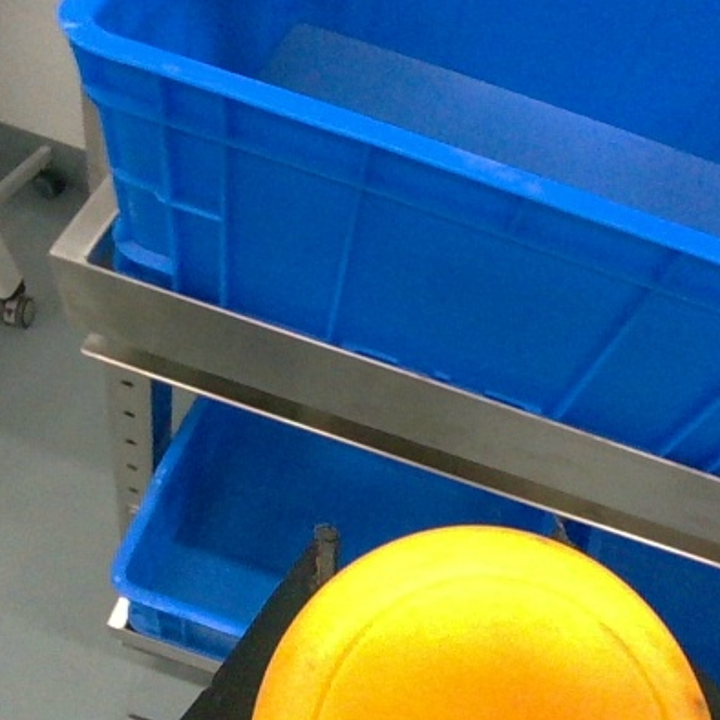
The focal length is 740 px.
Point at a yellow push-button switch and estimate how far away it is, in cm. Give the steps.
Position in the image: (483, 678)
Opposite edges: (265, 671), (693, 671)
Size in the image = 693 - 265 = 428 px
Real size ~ 4.0 cm
Distance = focal length * real size / size in the image = 740 * 4.0 / 428 = 6.9 cm
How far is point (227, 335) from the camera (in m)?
0.414
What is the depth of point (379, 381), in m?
0.411
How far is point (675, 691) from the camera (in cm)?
6.7
